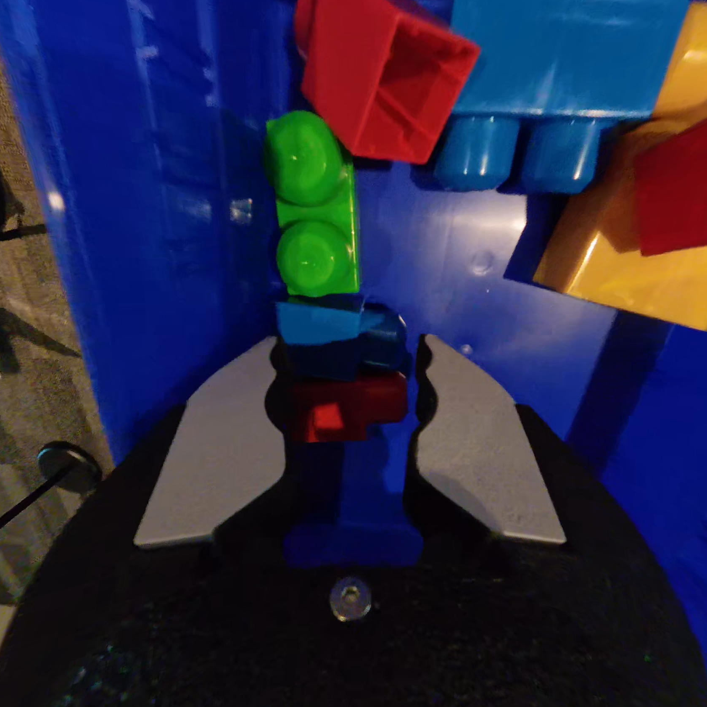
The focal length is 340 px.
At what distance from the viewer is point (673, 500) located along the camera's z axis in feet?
0.487

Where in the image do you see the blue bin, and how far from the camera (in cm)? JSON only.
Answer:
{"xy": [147, 183], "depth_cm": 8.2}

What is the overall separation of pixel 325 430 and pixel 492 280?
105 millimetres

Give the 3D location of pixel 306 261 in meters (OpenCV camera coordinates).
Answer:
(-0.017, -0.033, 0.123)

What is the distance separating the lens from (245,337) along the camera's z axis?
0.135 metres

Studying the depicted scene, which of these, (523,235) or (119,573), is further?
(523,235)

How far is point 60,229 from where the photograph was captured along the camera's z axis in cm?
6.6

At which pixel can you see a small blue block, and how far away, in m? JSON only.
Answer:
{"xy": [334, 336], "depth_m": 0.143}

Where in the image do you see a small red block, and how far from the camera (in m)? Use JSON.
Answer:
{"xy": [343, 406], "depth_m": 0.154}

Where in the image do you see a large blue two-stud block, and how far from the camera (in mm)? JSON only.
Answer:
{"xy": [562, 52], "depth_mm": 103}

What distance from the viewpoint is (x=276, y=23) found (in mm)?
130

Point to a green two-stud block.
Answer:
[312,209]

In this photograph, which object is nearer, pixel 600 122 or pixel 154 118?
pixel 154 118

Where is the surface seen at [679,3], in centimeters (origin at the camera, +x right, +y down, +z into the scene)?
(8.9, -9.5, 9.7)

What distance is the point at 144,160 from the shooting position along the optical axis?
0.080 meters

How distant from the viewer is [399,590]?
1.94 inches

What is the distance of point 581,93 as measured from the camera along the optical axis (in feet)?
0.348

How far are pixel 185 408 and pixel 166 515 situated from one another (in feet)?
0.107

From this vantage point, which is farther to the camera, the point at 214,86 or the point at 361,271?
the point at 361,271

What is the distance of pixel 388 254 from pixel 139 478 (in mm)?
130

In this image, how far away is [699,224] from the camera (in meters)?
0.093

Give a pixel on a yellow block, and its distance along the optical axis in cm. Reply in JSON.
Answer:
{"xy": [649, 279], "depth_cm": 12.3}

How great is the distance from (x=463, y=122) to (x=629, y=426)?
0.165 metres
